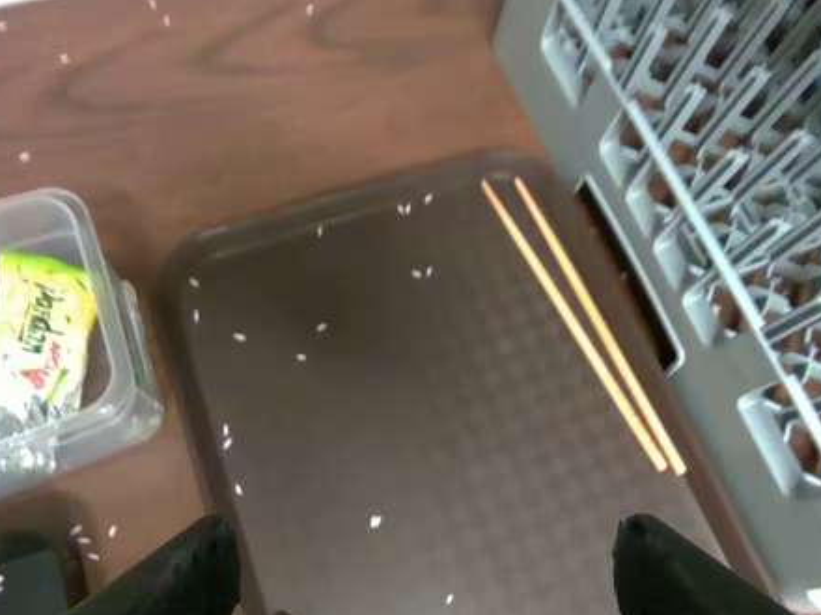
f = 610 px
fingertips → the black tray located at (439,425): 295 mm
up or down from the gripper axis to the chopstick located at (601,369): down
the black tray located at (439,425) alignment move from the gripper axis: right 6 mm and down 152 mm
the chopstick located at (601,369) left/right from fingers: right 116 mm
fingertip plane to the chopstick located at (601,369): 286 mm
